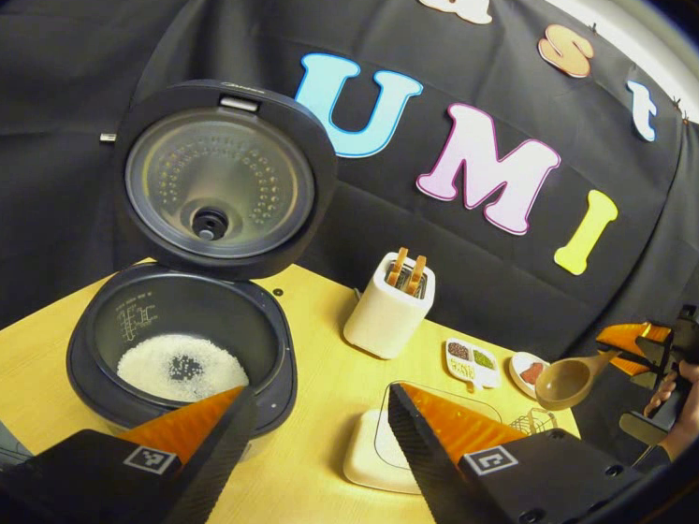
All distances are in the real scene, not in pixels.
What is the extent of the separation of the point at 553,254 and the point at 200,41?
1.297 metres

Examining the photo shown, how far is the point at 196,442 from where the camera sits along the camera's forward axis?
8.0 cm

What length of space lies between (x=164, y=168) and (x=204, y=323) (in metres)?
0.236

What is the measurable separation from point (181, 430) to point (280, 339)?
0.724 ft

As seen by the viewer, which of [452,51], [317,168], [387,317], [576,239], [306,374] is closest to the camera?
[317,168]

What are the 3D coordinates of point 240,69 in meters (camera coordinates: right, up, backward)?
(-0.301, 0.629, -0.648)

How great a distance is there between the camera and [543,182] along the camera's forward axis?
67.3 cm

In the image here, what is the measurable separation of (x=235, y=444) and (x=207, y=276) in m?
0.286

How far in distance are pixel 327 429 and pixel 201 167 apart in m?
0.423

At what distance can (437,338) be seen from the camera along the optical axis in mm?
722

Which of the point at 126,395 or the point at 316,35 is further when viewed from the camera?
the point at 316,35

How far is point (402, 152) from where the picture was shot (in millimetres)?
709

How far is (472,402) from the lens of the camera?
19.96 inches

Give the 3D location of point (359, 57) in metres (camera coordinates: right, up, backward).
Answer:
(0.044, 0.629, -0.635)

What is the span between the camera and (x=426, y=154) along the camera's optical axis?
70.3 centimetres

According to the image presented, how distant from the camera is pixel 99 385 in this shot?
6.38 inches

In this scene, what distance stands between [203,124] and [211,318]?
0.275m

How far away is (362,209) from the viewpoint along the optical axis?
0.763 meters

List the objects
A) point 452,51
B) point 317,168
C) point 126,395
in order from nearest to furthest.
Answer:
point 126,395, point 317,168, point 452,51

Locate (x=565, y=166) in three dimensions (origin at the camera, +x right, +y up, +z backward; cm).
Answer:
(62.7, 29.9, -64.7)

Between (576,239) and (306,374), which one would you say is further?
(576,239)

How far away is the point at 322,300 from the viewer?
2.315ft
